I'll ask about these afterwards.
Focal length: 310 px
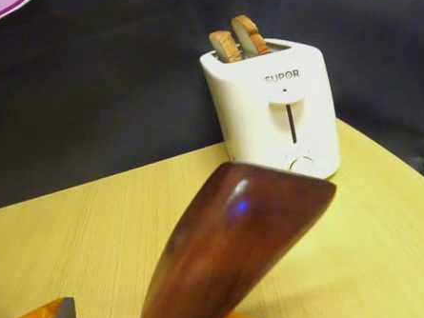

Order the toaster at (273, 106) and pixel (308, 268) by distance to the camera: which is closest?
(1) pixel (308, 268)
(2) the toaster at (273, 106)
(1)
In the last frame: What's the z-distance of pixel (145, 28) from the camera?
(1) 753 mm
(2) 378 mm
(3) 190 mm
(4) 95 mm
(2)
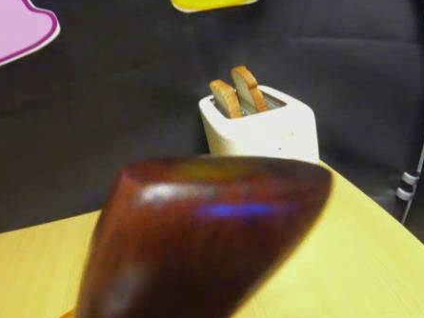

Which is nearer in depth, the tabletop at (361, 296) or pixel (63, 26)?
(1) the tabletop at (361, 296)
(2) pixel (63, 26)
(1)
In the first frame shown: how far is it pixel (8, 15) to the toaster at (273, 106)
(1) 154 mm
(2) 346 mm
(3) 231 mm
(2)
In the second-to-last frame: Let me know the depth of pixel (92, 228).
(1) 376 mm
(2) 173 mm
(1)
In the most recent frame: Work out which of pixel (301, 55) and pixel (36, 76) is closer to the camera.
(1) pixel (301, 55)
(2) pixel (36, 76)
(2)
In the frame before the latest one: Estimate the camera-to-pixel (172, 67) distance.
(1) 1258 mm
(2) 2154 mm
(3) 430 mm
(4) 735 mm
(3)
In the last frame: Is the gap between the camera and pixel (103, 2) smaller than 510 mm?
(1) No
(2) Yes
(2)
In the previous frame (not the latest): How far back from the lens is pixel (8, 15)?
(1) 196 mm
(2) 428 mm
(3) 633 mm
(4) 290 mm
(4)
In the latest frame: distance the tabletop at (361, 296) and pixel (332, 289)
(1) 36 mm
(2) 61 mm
(1)
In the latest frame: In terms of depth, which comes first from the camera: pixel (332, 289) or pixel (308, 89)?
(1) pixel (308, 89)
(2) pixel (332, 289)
(2)
